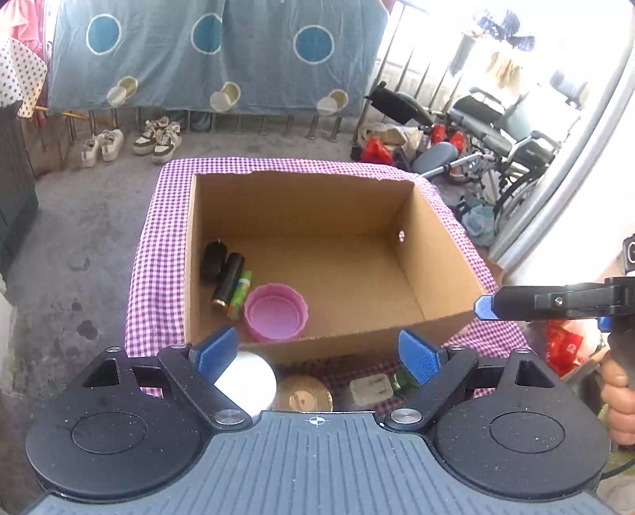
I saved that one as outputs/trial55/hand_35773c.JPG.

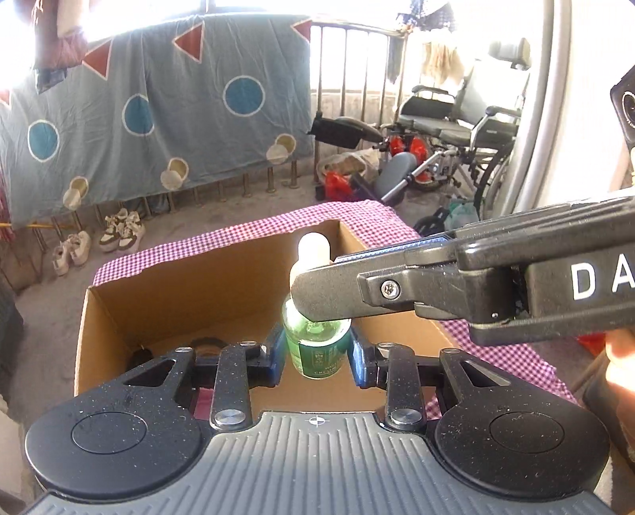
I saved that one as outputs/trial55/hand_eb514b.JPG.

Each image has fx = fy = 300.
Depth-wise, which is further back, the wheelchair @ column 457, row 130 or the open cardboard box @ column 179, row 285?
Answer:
The wheelchair.
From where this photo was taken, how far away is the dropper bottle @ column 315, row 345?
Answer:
0.114 metres.
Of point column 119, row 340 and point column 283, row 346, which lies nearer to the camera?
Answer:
Point column 283, row 346.
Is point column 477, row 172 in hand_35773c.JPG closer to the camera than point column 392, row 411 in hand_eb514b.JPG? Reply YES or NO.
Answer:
NO.
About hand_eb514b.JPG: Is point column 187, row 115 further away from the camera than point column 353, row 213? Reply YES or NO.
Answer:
YES.
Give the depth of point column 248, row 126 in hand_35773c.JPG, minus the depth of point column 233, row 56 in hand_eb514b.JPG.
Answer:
0.409 metres.
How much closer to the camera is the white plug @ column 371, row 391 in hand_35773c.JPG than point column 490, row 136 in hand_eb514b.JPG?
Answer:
0.754 metres.
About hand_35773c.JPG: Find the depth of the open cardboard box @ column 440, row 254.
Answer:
0.365 metres.
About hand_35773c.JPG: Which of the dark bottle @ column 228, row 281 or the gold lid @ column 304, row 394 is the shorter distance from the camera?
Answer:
The gold lid.
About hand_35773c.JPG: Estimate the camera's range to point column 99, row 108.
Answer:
1.058 metres.
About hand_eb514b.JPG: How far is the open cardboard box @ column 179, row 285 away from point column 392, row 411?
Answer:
0.284 metres.
